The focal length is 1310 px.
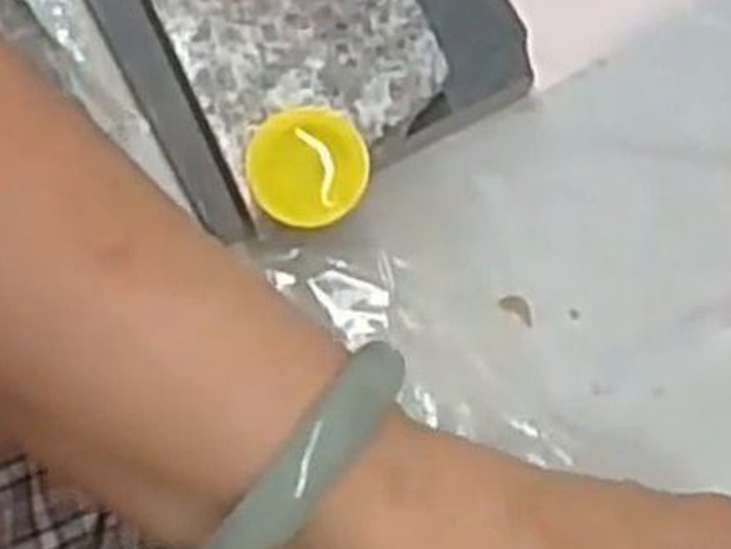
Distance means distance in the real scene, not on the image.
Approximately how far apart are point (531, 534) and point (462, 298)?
0.333 feet

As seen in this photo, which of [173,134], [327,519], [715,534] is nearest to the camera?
[327,519]

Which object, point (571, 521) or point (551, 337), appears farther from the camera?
point (551, 337)

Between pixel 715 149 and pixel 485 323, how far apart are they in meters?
0.082

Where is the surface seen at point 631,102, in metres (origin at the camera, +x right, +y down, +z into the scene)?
(0.074, -0.048, 0.362)

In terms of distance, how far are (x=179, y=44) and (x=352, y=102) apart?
0.045 m

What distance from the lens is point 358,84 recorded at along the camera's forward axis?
320 mm

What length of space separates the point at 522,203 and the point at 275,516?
0.446ft

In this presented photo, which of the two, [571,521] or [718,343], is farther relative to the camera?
[718,343]

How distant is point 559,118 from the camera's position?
1.176ft

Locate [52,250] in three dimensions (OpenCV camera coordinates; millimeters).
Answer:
(-60, -5, 249)

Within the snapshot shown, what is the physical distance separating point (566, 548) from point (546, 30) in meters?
0.162

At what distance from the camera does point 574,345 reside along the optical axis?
34.4cm

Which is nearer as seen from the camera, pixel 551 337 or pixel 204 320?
pixel 204 320

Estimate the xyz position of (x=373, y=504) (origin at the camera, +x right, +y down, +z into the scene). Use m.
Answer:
(0.002, 0.044, 0.250)

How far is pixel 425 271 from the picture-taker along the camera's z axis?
1.135 feet

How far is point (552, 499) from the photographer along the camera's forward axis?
26.2 cm

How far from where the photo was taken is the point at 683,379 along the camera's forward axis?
1.130 ft

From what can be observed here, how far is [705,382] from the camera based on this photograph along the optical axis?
0.345 meters

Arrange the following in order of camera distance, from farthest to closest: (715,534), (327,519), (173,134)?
1. (173,134)
2. (715,534)
3. (327,519)

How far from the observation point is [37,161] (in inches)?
9.90

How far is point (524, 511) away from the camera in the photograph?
0.256 metres

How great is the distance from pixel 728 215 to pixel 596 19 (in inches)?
2.59
